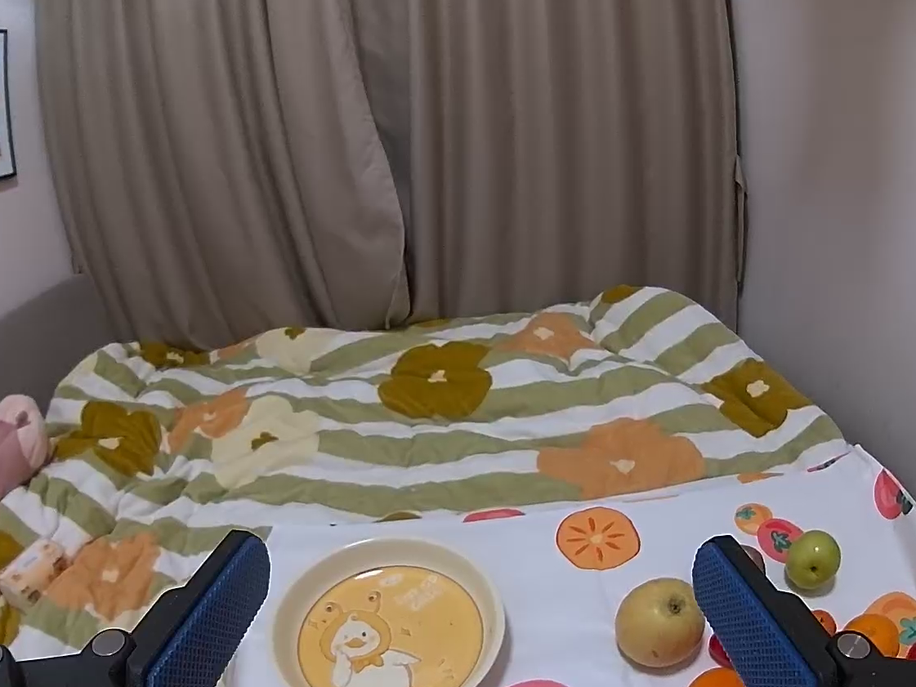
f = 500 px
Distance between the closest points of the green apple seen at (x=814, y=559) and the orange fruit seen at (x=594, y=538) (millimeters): 145
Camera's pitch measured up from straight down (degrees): 65
